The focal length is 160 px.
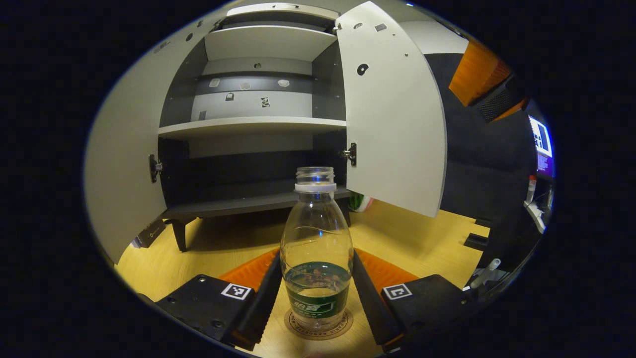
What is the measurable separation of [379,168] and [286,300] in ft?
1.114

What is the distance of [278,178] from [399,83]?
1.697 ft

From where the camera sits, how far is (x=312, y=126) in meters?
0.386

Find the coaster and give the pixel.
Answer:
[319,335]

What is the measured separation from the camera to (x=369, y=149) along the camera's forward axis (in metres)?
0.330

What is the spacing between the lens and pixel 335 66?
39.4cm

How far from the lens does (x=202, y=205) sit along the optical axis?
0.313 metres

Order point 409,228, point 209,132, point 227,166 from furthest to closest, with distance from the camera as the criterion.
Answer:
point 227,166, point 409,228, point 209,132

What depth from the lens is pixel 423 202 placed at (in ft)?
0.736

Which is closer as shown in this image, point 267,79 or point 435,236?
point 435,236

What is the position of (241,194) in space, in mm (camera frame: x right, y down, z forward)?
(-212, 42, 407)

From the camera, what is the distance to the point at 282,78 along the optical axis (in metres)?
0.526

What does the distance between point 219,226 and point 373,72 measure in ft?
2.210

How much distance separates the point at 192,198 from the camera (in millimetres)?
347

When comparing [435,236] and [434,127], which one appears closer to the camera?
[434,127]

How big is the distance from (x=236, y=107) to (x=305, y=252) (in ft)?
2.001

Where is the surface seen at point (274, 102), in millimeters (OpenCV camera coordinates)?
(-172, -354, 542)

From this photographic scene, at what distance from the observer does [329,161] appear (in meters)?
0.497
